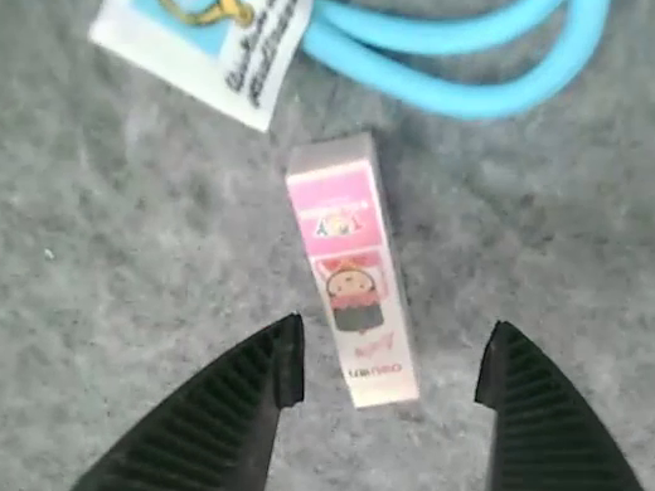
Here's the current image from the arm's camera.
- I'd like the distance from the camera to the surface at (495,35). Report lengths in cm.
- Its depth is about 10.0 centimetres.
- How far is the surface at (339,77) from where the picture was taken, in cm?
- Approximately 10.9 centimetres.
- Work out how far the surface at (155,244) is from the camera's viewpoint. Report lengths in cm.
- It's about 12.9 centimetres away.
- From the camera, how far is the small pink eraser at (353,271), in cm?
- Maybe 11.0 centimetres.
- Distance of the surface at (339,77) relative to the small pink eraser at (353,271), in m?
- 0.037 metres
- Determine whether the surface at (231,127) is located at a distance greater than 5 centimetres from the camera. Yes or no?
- Yes
